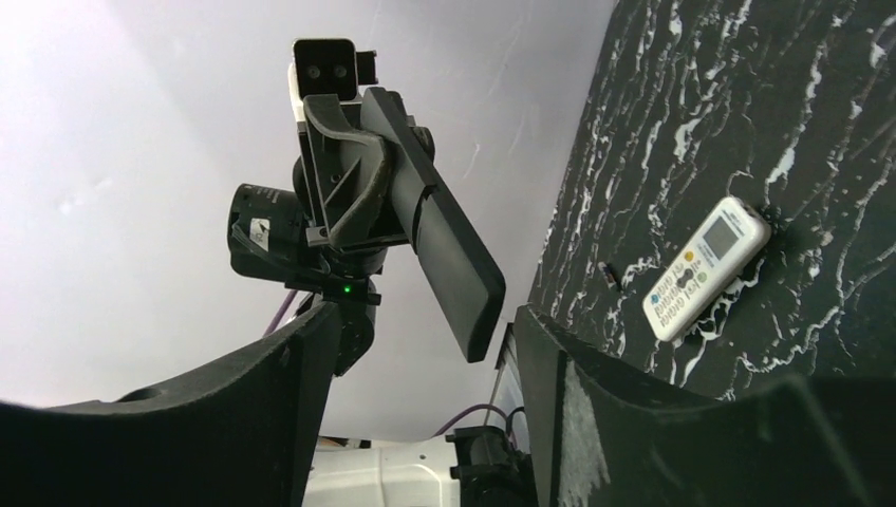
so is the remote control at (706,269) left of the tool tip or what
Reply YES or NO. NO.
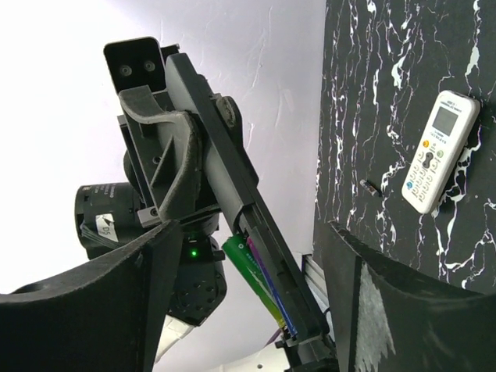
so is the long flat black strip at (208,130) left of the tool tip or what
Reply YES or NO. YES.
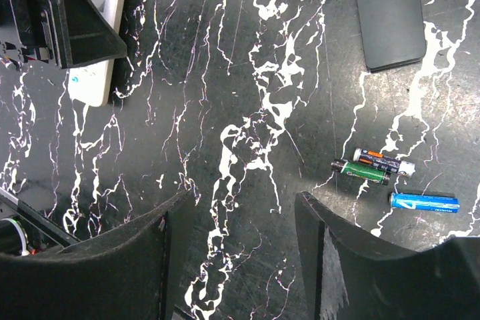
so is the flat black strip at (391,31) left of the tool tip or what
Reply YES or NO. NO.
